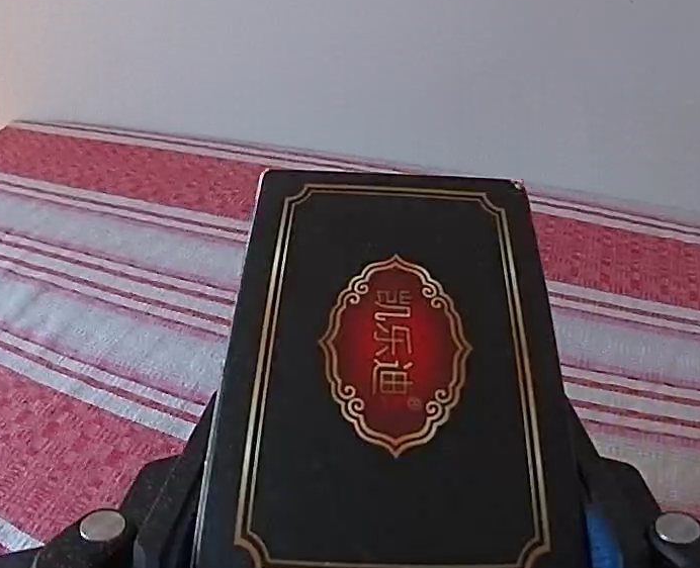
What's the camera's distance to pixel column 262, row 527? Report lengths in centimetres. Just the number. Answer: 8
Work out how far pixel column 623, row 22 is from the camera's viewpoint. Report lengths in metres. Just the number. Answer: 0.25
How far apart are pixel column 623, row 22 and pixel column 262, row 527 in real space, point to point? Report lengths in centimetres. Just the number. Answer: 26
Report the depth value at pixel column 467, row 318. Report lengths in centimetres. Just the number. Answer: 10
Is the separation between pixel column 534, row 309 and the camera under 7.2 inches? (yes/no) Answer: yes
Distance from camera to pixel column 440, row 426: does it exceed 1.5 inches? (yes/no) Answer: yes
